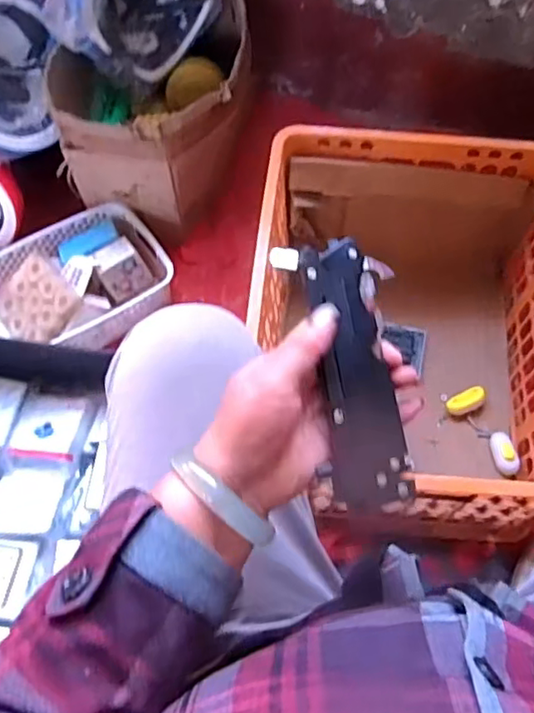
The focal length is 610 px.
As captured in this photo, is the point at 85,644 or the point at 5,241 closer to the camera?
the point at 85,644

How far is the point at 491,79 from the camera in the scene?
1.05 m

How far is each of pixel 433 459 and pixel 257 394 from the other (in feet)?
2.04

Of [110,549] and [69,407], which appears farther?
[69,407]

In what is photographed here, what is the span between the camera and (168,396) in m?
0.47

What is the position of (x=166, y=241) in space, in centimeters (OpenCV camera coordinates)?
(-16.7, -19.6, 103.2)

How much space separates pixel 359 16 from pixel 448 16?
153 millimetres

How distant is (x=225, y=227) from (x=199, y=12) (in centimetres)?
35.4

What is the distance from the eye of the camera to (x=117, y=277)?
3.142 ft

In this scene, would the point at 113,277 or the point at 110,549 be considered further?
the point at 113,277

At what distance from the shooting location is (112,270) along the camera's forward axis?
0.94 metres

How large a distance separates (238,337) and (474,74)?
2.746 ft

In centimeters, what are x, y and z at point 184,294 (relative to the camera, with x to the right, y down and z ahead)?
(-13.4, -10.6, 102.4)

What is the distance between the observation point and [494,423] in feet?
3.02

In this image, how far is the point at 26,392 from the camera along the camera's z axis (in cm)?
87.3

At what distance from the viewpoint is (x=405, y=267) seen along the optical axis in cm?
92.3

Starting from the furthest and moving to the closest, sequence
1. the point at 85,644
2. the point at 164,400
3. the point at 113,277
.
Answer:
1. the point at 113,277
2. the point at 164,400
3. the point at 85,644

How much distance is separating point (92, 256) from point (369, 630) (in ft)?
2.55

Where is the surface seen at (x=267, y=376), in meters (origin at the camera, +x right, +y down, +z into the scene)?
(0.001, 0.010, 0.346)

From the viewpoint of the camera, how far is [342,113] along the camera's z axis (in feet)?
3.93

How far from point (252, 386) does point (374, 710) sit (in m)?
0.16

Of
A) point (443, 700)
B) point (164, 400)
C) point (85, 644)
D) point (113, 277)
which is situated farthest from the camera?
point (113, 277)

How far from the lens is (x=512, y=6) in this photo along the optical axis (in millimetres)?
924
